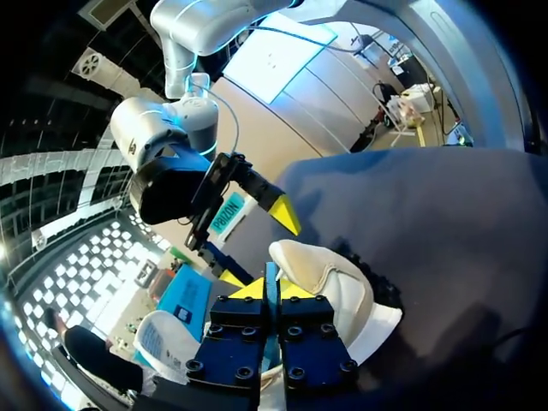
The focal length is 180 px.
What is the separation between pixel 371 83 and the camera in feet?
5.976

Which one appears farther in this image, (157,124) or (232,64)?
(232,64)

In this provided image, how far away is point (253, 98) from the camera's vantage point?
5.883 feet

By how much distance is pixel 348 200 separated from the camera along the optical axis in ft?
0.992

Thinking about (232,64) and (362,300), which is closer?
(362,300)

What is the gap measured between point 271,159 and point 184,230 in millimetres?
1578

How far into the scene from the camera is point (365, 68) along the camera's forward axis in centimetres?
174.2

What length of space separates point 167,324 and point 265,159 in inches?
81.82

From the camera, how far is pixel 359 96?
1.908 m

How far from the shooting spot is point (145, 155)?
0.183 metres

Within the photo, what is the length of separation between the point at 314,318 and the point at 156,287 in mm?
3877

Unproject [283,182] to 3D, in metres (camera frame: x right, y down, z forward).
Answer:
(0.049, -0.118, 0.783)

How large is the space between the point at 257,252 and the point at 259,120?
1812 millimetres

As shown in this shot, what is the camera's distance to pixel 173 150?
0.591 ft

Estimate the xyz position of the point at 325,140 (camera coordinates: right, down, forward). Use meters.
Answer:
(0.652, -0.845, 2.042)

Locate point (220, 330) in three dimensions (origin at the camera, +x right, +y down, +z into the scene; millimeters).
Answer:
(-23, 53, 64)

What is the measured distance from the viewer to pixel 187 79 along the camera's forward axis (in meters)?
0.432

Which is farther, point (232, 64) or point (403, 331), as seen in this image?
point (232, 64)

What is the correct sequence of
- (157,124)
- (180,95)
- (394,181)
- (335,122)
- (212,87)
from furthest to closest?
(335,122) → (212,87) → (180,95) → (394,181) → (157,124)

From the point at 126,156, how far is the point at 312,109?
2.197m

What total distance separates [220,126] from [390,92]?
87.31 inches

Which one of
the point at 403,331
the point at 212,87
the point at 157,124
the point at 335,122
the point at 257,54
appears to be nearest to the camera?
the point at 403,331

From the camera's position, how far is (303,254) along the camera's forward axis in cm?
11.0
